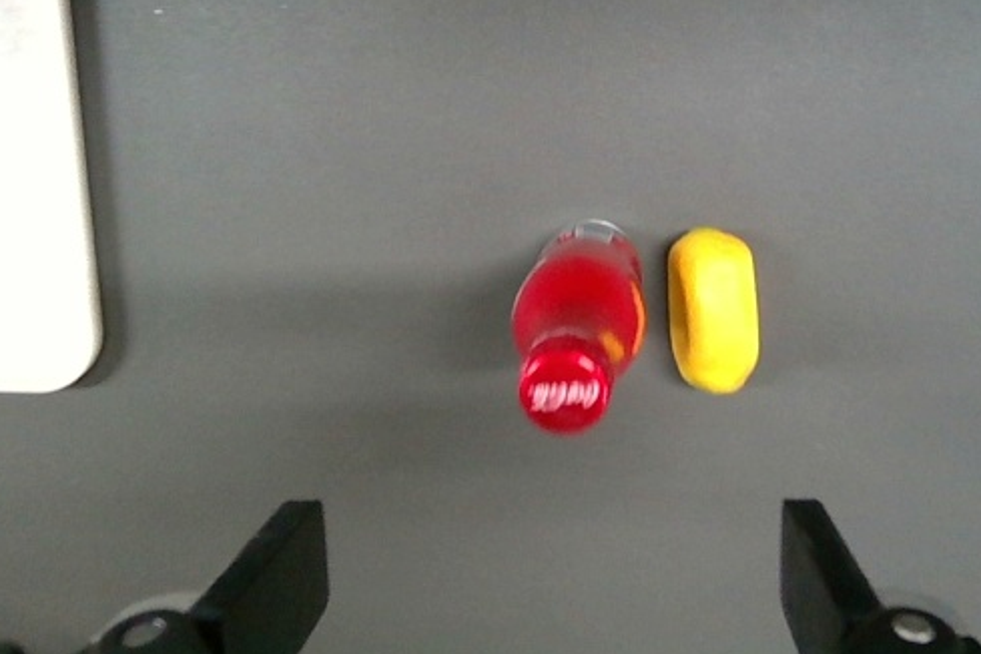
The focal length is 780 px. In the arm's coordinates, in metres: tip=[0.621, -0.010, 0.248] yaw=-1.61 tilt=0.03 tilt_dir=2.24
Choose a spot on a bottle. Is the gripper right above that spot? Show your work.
Bottle: pixel (580, 307)
Going straight down, the gripper lands at: (566, 398)
Error right in the image ≈ 0.003 m
Error up in the image ≈ 0.017 m
Image right, in the arm's axes = (cos(yaw), sin(yaw)) = (cos(-1.61), sin(-1.61)) = (-0.039, -0.999)
Image up, in the arm's axes = (-sin(yaw), cos(yaw)) = (0.999, -0.039)
Move = error right × image right + error up × image up = 0.003 × (-0.039, -0.999) + 0.017 × (0.999, -0.039) = (0.017, -0.004) m
New position = tip + move = (0.621, -0.010) + (0.017, -0.004) = (0.638, -0.014) m
Length of the move = √(0.017² + (-0.004)²) = 0.017 m
Lined up (within 0.02 m)? 0.017 < 0.02, so yes
